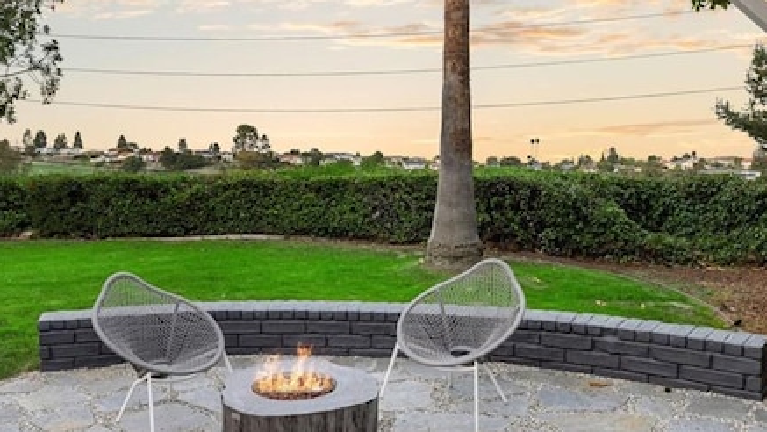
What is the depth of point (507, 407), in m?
4.301
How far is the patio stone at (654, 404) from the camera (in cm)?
426.2
